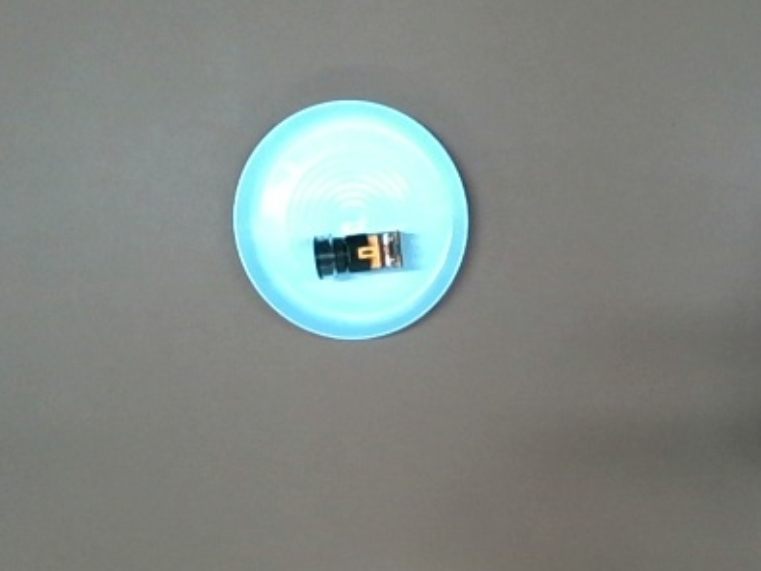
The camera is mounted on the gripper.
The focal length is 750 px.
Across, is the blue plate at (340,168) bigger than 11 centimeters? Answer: yes
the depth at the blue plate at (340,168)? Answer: 0.589 meters
